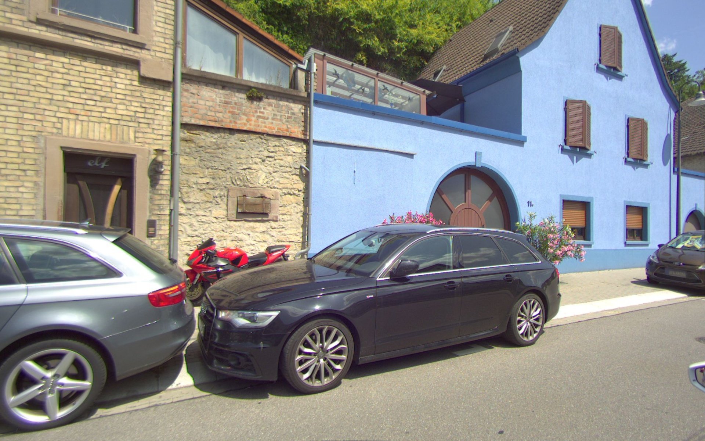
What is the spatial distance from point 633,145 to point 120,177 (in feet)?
52.7

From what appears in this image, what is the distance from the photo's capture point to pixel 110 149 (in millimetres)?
5460

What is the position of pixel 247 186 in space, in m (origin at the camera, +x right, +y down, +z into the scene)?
(-2.07, -0.67, 6.94)

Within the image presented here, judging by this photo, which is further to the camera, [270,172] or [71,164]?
[270,172]

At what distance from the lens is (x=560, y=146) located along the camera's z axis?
1144 centimetres

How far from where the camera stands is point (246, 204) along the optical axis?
6920 mm

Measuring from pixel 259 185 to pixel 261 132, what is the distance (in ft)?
3.24

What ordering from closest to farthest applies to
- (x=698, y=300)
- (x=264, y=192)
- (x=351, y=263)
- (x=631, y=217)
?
(x=351, y=263), (x=264, y=192), (x=698, y=300), (x=631, y=217)

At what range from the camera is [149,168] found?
5.72 m

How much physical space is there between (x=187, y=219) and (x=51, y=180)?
196 centimetres

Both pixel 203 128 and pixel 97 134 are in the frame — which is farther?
pixel 203 128

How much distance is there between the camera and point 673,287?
8978mm

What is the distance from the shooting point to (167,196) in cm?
629

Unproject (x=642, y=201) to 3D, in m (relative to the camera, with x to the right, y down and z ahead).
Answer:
(11.00, -0.81, 13.84)

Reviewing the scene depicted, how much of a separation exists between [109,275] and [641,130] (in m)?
17.3

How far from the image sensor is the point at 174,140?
628cm

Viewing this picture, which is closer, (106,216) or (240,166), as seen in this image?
(106,216)

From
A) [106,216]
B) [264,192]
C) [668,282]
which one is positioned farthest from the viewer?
[668,282]

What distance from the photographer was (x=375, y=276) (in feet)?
11.8

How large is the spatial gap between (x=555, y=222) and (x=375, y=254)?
721 centimetres

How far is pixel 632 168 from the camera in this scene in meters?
13.6

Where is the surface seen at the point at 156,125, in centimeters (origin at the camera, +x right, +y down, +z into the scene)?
(-318, -150, 579)

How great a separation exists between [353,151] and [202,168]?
3109 millimetres
